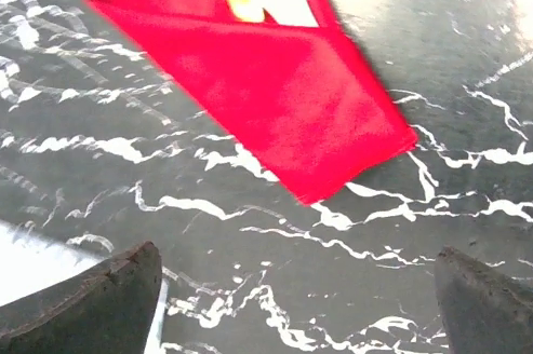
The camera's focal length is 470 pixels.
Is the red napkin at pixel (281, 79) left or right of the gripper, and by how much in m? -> 0.010 m left.
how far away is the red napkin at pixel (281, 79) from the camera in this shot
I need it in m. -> 0.271 m.
